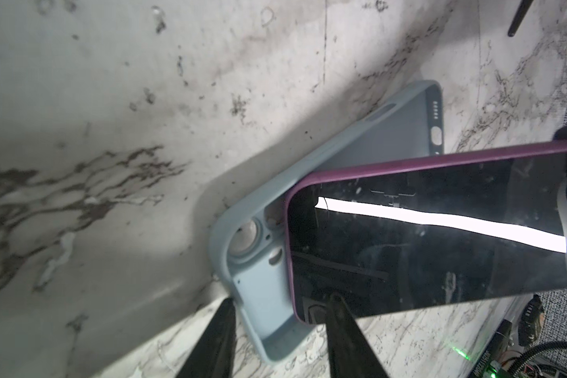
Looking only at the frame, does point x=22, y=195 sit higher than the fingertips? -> Yes
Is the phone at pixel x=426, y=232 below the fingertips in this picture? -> No
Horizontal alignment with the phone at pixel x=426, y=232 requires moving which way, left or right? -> Right
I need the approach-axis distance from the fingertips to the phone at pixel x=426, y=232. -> 0.9 in
